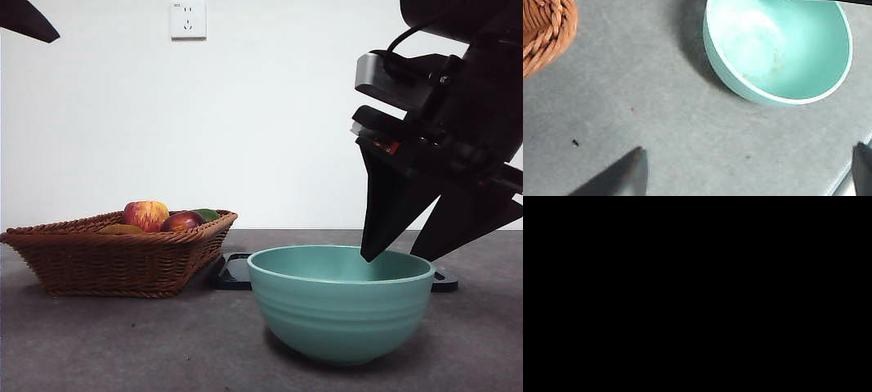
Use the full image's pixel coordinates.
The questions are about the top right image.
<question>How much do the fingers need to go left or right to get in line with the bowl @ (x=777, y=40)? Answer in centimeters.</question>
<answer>Right 2.1 centimeters</answer>
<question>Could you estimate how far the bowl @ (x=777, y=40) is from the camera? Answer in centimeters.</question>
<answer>40.7 centimeters</answer>
